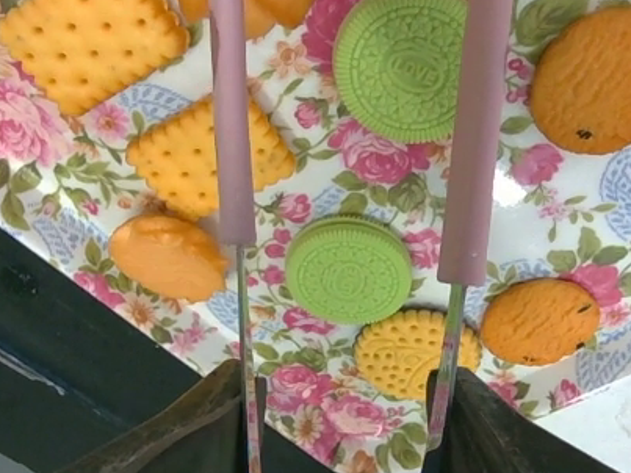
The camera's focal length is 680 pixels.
depth reading for the spot at (x=79, y=309)	28.0 centimetres
nearer item, the spot at (x=209, y=461) vs the spot at (x=60, y=285)	The spot at (x=209, y=461)
the spot at (x=576, y=293) or the spot at (x=310, y=454) farther away	The spot at (x=310, y=454)
far object the spot at (x=407, y=33) vs the spot at (x=378, y=382)	The spot at (x=378, y=382)
dist the spot at (x=407, y=33) to the spot at (x=79, y=309)	17.5 centimetres
